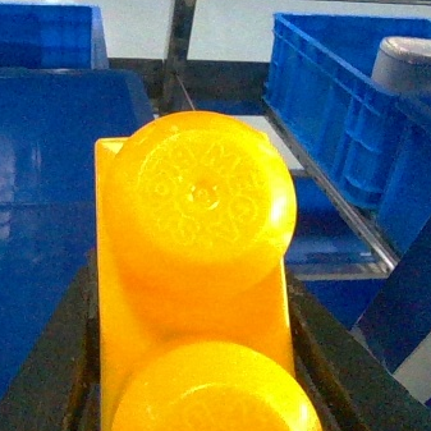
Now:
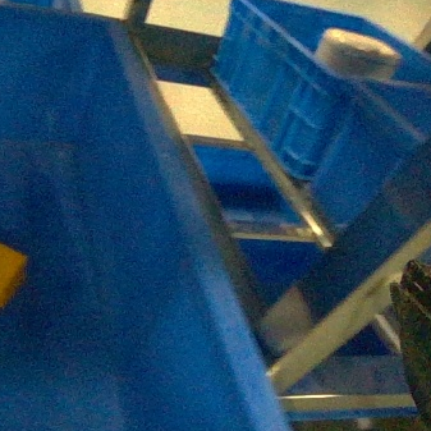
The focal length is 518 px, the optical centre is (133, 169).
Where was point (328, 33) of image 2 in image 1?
[385, 43]
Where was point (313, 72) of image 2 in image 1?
[364, 91]
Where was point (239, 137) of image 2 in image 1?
[299, 165]
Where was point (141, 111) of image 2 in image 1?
hidden
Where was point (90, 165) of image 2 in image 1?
hidden
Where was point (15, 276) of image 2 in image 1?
hidden
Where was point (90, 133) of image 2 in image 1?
hidden
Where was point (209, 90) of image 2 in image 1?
[264, 118]
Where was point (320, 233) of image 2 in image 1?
[394, 267]
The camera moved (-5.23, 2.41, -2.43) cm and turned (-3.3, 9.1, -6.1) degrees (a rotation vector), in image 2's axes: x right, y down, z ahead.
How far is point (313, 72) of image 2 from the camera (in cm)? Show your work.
Same point in image 1: (364, 91)
Lens distortion: small
With the camera's turn undone = (364, 91) rotated by (3.3, -9.1, 6.1) degrees = (281, 85)
Disparity in x = 281 - 313 = -32 px
Pixels from centre = 281 - 133 = 148 px
Depth = (focal length * move right - pixels from centre * move ahead) / disparity = (518 * (-5.23) - 148 * (-2.43)) / (-32) = (-2709.14 - (-359.64)) / (-32) = -2349.5 / (-32) = 73.4 cm
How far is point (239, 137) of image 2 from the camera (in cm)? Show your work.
Same point in image 1: (299, 165)
Lens distortion: small
With the camera's turn undone = (299, 165) rotated by (3.3, -9.1, 6.1) degrees = (213, 149)
Disparity in x = 213 - 239 = -26 px
Pixels from centre = 213 - 133 = 80 px
Depth = (focal length * move right - pixels from centre * move ahead) / disparity = (518 * (-5.23) - 80 * (-2.43)) / (-26) = (-2709.14 - (-194.4)) / (-26) = -2514.74 / (-26) = 96.7 cm
